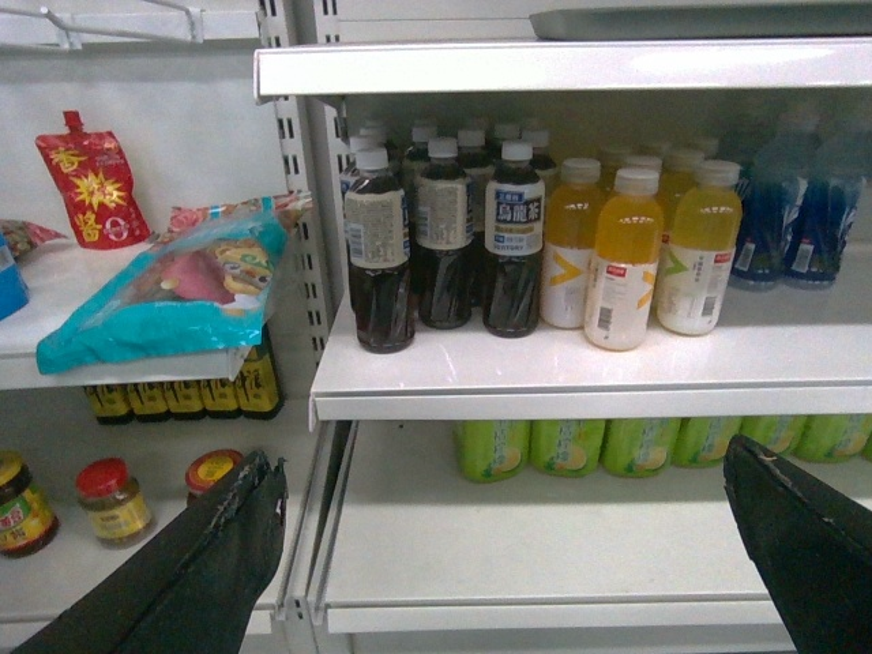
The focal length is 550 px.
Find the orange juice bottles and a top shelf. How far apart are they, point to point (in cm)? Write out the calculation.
Orange juice bottles: at (627, 260), depth ~ 54.4 cm
Top shelf: at (545, 66), depth ~ 39.4 cm
Offset across the image ~ 16.2 cm
Depth offset = 54.4 - 39.4 = 15.0 cm
Distance = sqrt(offset across the image**2 + depth offset**2) = sqrt(16.2**2 + 15.0**2) = 22.1 cm
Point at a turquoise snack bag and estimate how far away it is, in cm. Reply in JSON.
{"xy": [165, 292], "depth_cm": 52.6}
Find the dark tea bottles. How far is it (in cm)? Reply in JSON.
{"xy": [443, 245], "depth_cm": 59.8}
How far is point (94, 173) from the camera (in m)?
0.726
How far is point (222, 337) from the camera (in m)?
0.488
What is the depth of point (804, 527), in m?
0.081
